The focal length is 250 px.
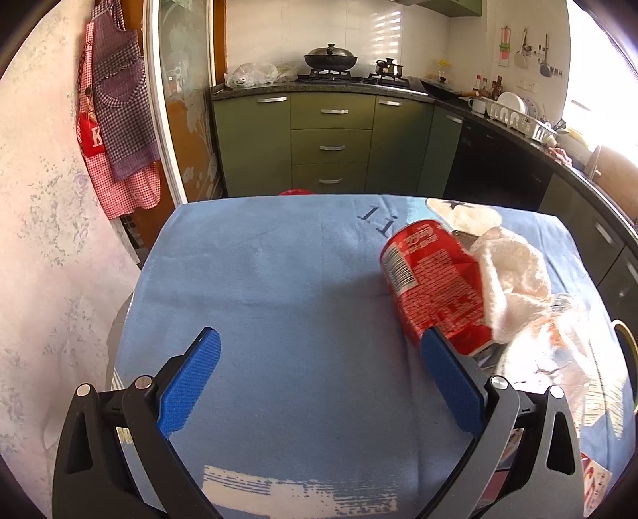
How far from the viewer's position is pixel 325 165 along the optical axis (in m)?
1.335

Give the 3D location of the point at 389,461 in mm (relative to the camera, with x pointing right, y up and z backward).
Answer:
(44, -120, -107)

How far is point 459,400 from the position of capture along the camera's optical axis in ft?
0.219

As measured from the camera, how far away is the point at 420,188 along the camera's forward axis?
59.31 inches

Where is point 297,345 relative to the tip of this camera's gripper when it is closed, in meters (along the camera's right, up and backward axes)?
(-0.013, -0.023, -0.035)

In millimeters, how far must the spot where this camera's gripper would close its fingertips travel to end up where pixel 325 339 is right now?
43

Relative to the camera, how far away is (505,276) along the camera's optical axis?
0.132 m

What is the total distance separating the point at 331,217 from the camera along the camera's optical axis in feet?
0.824

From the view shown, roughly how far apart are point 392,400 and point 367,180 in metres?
1.467

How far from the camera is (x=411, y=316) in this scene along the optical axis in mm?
146

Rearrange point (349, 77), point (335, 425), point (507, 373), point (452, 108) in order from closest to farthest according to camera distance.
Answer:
1. point (507, 373)
2. point (335, 425)
3. point (452, 108)
4. point (349, 77)

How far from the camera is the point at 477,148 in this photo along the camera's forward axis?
2.982ft

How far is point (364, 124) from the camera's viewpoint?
3.889ft

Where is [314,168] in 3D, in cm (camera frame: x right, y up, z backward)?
(-0.8, 54.0, -133.6)

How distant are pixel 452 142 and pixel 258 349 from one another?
1401mm

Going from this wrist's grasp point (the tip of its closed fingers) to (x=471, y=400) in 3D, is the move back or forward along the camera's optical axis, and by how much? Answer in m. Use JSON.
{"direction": "back", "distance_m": 0.070}

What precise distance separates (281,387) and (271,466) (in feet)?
0.179

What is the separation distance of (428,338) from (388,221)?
16.1 cm

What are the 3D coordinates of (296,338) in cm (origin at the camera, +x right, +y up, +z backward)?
(-1.4, -5.4, -16.9)

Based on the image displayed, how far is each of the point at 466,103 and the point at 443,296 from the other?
1.674 metres

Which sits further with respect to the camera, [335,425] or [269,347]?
[269,347]

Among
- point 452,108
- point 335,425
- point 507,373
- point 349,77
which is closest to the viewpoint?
point 507,373

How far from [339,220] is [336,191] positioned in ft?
4.236

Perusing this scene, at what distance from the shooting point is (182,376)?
0.239 ft

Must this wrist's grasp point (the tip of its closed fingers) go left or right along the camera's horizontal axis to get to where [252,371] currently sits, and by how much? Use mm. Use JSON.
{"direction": "left", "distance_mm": 43}

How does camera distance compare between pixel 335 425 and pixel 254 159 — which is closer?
pixel 335 425

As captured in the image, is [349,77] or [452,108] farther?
[349,77]
